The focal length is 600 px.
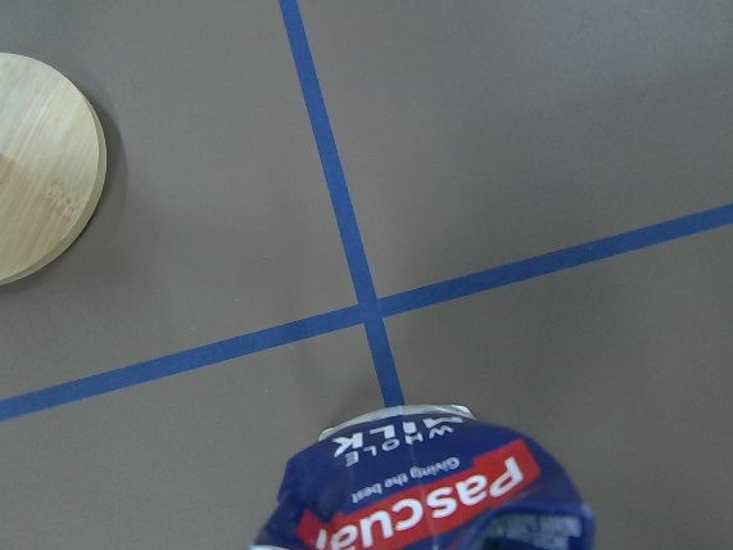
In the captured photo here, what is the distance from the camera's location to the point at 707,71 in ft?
1.05

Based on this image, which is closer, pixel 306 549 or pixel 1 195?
pixel 306 549

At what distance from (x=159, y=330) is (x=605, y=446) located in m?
0.23

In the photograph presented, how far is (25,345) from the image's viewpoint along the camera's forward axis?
30.7 centimetres

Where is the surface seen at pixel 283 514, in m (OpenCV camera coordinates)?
(-0.023, 0.066, 0.166)

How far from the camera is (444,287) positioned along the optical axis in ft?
1.00

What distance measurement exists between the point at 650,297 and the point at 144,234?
0.26 meters

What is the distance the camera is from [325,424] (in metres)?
0.29

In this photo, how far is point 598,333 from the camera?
0.30m

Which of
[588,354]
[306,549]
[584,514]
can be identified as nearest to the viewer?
[584,514]

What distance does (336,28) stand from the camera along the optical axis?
1.090ft

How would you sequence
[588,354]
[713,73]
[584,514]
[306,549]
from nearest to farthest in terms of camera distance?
[584,514], [306,549], [588,354], [713,73]

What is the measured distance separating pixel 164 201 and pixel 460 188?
156 millimetres

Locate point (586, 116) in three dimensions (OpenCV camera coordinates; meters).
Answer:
(0.118, -0.085, 0.318)

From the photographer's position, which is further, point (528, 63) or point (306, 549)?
point (528, 63)

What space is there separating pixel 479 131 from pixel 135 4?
0.21m

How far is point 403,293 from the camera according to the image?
304 millimetres

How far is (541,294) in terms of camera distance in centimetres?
30.2

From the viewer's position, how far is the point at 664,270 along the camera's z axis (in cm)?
30.1

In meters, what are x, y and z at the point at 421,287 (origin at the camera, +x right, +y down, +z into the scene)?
(0.028, 0.006, 0.305)

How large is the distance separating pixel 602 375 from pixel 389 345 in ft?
0.35

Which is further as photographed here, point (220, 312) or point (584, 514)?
point (220, 312)

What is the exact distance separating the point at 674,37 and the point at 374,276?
8.38 inches
